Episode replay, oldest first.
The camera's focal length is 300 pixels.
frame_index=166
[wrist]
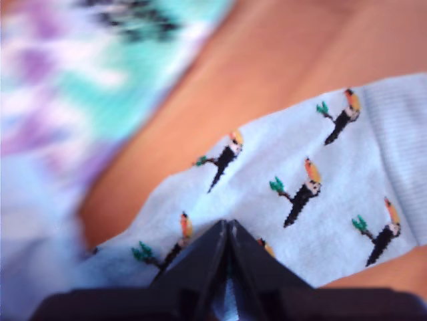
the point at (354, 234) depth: 13.2 cm.
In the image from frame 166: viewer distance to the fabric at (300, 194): 13.1 cm.
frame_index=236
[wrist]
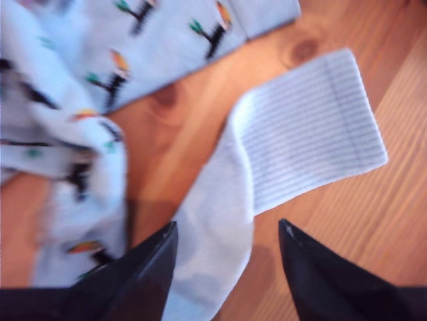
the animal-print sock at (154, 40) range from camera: 16.1 cm.
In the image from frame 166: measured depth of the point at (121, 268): 11.4 cm.
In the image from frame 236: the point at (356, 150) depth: 16.5 cm.
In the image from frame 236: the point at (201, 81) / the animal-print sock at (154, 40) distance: 3.2 cm.
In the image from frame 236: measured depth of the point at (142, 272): 9.1 cm.
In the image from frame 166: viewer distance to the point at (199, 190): 12.5 cm.
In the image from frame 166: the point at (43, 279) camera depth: 10.6 cm.
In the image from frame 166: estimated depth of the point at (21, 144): 11.5 cm.
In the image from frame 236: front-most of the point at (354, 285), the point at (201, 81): The point at (354, 285).
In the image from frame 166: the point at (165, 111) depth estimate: 13.3 cm.
